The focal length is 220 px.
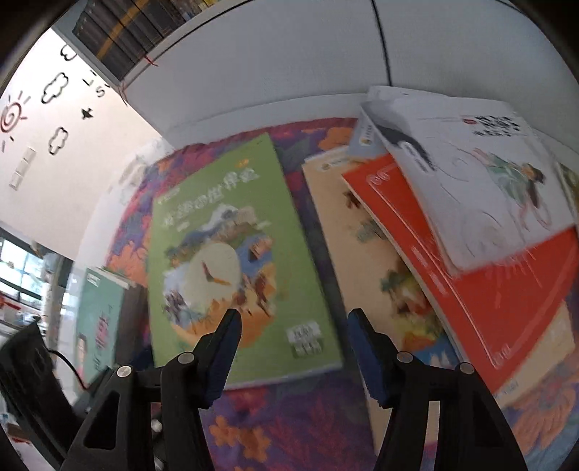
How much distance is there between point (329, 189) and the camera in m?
0.151

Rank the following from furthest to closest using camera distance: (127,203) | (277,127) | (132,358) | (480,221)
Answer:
(127,203) → (277,127) → (132,358) → (480,221)

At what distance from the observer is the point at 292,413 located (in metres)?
0.112

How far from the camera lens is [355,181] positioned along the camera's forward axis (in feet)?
0.437

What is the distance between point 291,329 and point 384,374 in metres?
0.066

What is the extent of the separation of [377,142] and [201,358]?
178mm

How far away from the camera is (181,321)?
0.491 feet

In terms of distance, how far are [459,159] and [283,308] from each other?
145 mm

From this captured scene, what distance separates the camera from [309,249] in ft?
0.483

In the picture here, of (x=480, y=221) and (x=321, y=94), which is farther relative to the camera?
(x=321, y=94)

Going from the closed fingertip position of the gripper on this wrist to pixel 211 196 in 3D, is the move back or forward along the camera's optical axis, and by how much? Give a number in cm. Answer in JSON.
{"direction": "forward", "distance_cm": 4.5}

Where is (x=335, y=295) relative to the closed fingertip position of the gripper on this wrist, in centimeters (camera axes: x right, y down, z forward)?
(2.6, -1.3, 0.1)

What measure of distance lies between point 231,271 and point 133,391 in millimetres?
101

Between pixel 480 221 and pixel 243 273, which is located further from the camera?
pixel 243 273

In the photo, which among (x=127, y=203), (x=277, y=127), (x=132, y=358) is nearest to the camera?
(x=132, y=358)

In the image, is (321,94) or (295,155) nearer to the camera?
(295,155)

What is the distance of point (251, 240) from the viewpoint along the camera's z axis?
0.145 meters

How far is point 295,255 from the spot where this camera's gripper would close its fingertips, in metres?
0.037

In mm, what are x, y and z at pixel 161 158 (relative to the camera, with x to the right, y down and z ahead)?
(-225, -169, 320)

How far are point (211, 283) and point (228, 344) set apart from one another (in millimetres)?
66

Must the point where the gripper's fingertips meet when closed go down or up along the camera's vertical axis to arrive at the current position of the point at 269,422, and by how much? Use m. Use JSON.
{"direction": "down", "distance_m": 0.069}

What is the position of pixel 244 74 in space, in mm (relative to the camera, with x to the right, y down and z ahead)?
(-65, -259, 240)

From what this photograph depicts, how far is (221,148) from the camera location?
246mm

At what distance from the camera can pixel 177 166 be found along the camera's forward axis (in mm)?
268

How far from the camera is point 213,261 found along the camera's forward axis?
15.0cm

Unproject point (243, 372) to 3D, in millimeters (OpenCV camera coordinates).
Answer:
(-28, 72, 122)

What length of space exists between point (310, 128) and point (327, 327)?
0.613ft
